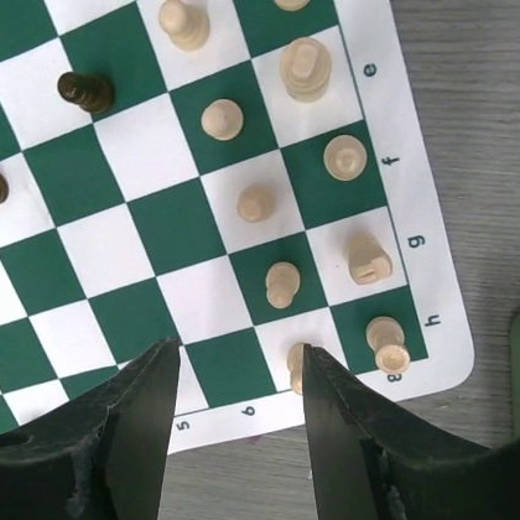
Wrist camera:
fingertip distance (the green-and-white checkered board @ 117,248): 10.7 centimeters
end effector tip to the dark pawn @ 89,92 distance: 12.1 centimeters
